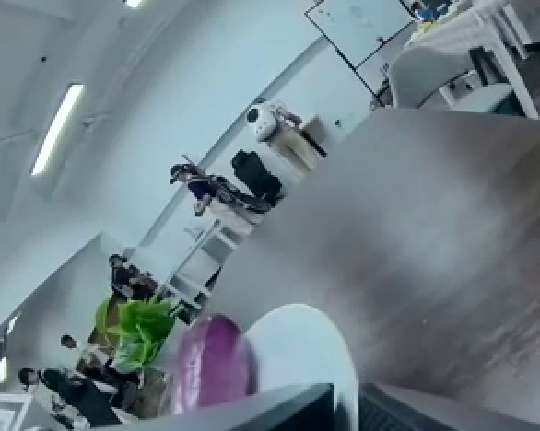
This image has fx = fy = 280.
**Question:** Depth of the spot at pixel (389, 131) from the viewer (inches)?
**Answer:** Approx. 23.2 inches

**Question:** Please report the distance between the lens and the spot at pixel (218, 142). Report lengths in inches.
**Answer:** Approx. 170.6 inches

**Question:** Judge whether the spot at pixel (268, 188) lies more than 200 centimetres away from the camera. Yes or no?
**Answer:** Yes

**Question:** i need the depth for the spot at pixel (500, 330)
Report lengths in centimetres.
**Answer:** Approx. 12.3 centimetres

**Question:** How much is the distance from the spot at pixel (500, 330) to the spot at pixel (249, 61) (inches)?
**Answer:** Approx. 172.1 inches

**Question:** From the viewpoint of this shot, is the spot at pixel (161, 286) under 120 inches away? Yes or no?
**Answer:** No

